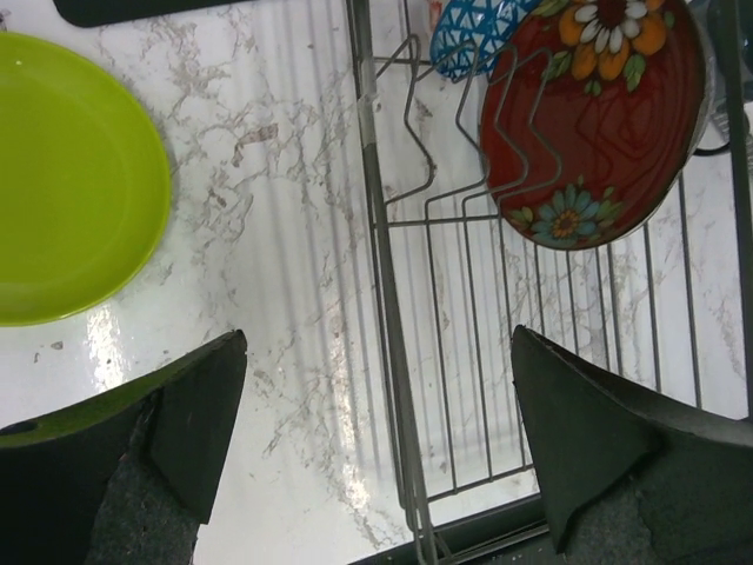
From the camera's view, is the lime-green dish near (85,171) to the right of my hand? Nope.
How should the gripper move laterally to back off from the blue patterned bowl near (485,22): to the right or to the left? left
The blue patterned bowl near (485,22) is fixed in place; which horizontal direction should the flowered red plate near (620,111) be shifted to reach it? left
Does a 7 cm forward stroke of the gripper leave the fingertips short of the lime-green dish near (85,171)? Yep.
